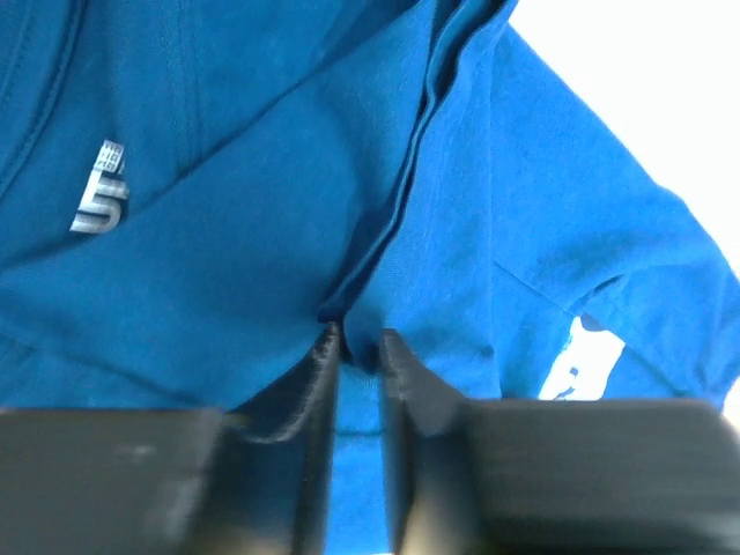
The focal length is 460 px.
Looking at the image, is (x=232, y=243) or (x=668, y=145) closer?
(x=232, y=243)

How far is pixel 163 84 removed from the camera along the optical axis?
0.10 meters

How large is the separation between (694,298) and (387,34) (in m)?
0.32

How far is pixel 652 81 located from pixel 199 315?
0.24 m

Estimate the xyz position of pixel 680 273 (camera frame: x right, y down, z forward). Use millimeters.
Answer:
(207, -4, 301)

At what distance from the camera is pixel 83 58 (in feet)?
0.31

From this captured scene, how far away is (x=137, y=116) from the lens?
0.335ft

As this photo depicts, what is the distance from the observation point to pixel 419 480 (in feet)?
0.17

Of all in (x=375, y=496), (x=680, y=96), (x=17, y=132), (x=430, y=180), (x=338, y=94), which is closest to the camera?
(x=17, y=132)

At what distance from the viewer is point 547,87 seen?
6.92 inches

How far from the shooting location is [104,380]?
0.12m

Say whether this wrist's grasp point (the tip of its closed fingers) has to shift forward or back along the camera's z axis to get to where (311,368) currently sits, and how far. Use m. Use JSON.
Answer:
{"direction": "back", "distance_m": 0.044}

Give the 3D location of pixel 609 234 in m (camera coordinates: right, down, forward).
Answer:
(0.121, -0.023, 0.229)

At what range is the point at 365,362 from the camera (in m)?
0.16

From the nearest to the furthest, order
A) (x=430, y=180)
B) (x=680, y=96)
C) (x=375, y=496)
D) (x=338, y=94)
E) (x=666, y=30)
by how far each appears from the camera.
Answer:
(x=338, y=94), (x=430, y=180), (x=375, y=496), (x=666, y=30), (x=680, y=96)

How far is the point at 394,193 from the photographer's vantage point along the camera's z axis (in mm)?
137

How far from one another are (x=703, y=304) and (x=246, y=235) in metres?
0.36

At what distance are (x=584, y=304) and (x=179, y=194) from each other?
0.20m

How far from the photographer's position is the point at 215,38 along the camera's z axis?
0.348 feet

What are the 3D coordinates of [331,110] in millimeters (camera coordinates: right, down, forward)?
(-11, -47, 125)

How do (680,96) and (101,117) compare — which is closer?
(101,117)

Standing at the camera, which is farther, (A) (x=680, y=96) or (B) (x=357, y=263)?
(A) (x=680, y=96)

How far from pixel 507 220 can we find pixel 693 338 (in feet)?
0.86

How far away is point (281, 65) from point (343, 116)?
21 mm

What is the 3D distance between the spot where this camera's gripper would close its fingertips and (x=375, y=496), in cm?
8.1

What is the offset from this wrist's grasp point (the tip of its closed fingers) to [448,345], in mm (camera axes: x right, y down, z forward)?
(33, 7, 27)

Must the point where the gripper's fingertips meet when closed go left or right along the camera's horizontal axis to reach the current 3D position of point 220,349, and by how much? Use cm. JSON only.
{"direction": "left", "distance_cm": 4.1}
